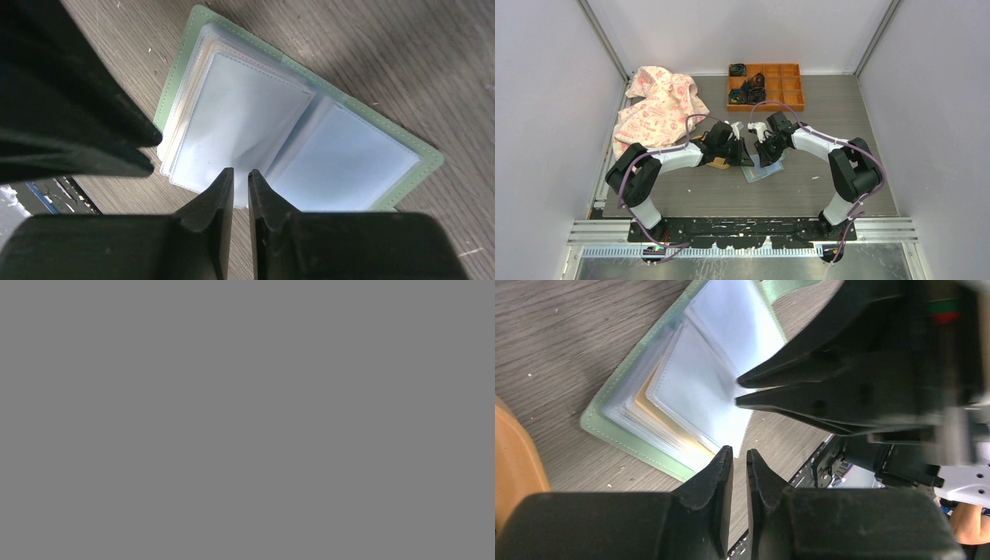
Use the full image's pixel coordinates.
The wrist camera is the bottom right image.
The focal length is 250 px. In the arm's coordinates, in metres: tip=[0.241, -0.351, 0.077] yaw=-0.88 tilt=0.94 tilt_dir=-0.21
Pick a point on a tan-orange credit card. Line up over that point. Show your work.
Tan-orange credit card: at (653, 413)
Where the gripper would land: (701, 435)
Error right in the image ≈ -0.031 m
Error up in the image ≈ 0.022 m
Image right, in the arm's axes = (cos(yaw), sin(yaw)) = (cos(-0.88), sin(-0.88)) = (0.637, -0.771)
Image up, in the arm's axes = (-sin(yaw), cos(yaw)) = (0.771, 0.637)
Move = error right × image right + error up × image up = -0.031 × (0.637, -0.771) + 0.022 × (0.771, 0.637) = (-0.003, 0.038) m
Target = tip + move = (0.241, -0.351) + (-0.003, 0.038) = (0.238, -0.313) m
Length of the move = √((-0.003)² + 0.038²) = 0.038 m
Lined up already (within 0.02 m)? 0.038 ≥ 0.02, so no
